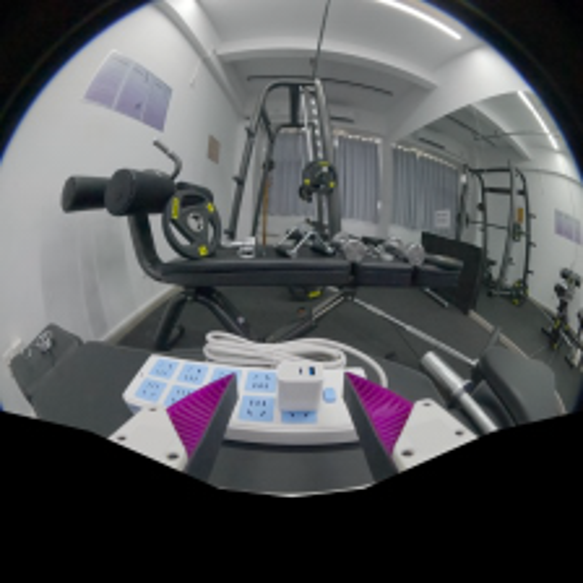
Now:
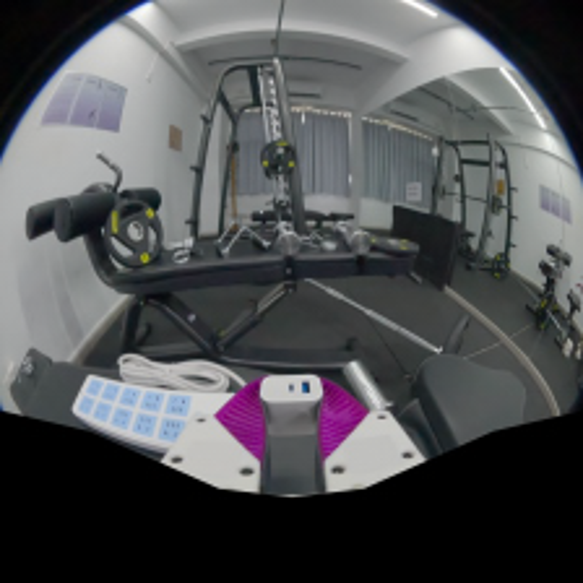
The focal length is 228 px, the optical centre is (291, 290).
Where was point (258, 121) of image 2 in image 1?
[294, 141]
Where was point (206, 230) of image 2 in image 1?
hidden
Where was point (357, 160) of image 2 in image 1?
[387, 186]
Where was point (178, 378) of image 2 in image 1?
[289, 356]
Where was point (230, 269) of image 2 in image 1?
[298, 269]
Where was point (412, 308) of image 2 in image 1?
[442, 330]
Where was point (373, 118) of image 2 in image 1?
[402, 145]
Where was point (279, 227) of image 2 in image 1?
[337, 238]
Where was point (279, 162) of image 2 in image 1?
[321, 181]
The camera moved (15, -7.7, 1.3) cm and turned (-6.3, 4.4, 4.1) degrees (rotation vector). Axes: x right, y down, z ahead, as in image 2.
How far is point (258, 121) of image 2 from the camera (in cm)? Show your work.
In image 1: (294, 141)
Lens distortion: too large to triangulate
Depth ≈ 342.4 cm
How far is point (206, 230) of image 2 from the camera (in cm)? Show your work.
In image 1: hidden, so can't triangulate
Depth ≈ 390.1 cm
